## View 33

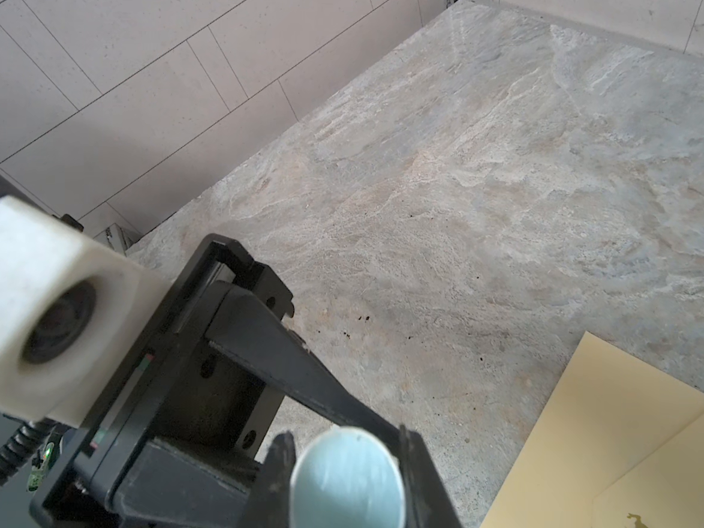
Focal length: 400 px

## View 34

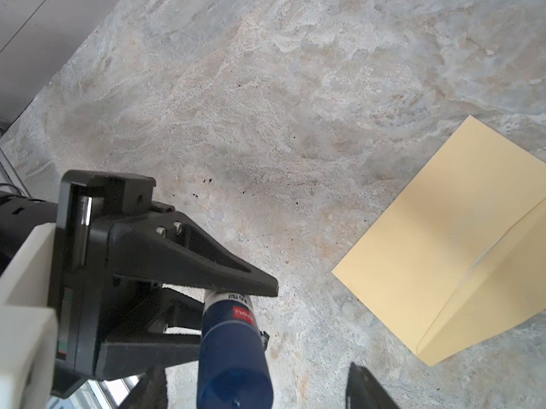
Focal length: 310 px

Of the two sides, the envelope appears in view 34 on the right.
